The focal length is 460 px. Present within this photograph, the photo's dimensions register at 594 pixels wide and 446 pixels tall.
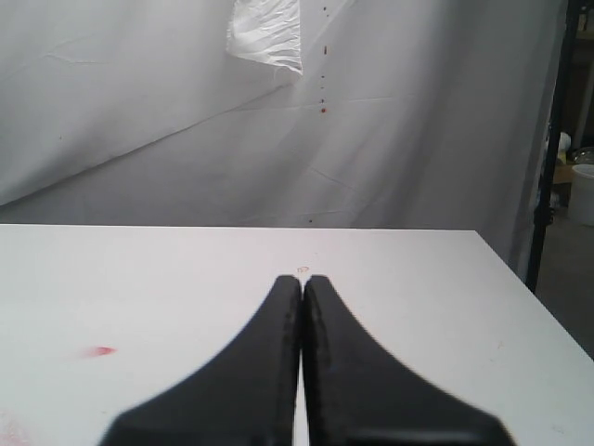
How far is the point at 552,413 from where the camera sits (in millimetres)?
387

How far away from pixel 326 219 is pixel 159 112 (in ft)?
1.37

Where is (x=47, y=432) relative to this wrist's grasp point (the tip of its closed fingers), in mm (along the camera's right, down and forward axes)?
(-193, 143, 236)

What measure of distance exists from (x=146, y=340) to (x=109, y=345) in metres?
0.03

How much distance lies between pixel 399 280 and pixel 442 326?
0.327ft

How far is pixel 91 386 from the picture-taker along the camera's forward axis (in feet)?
1.32

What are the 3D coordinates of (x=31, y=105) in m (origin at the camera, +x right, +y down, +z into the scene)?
(-0.517, -0.190, 0.900)

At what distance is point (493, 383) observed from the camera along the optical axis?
420 millimetres

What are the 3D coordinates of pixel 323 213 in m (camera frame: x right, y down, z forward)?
(0.060, 0.022, 1.020)

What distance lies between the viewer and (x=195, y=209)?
100.6cm

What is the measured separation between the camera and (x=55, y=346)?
45.0cm

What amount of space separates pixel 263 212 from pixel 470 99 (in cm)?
49.2

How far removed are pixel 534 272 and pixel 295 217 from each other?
0.57 m

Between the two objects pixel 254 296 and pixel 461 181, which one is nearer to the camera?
pixel 254 296

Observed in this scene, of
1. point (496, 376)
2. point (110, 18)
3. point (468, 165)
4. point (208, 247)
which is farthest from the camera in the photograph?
point (468, 165)

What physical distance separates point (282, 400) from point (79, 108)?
96.8 cm

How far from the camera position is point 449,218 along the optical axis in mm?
1037

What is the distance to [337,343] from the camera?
0.08m

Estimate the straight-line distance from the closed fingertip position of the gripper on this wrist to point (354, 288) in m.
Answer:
0.46

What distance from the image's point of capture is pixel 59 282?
1.831 feet

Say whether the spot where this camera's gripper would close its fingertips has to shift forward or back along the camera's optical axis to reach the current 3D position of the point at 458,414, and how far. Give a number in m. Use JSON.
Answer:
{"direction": "back", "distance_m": 0.062}

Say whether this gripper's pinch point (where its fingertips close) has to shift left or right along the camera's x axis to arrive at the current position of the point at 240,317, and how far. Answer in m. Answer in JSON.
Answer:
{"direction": "left", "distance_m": 0.063}

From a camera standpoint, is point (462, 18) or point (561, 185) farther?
point (561, 185)

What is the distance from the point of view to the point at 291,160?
0.97 metres

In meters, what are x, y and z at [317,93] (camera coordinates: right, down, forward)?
(0.043, -0.220, 0.918)

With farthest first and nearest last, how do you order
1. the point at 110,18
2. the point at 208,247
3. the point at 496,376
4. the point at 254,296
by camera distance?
the point at 110,18
the point at 208,247
the point at 254,296
the point at 496,376

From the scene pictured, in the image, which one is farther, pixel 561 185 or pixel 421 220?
pixel 561 185
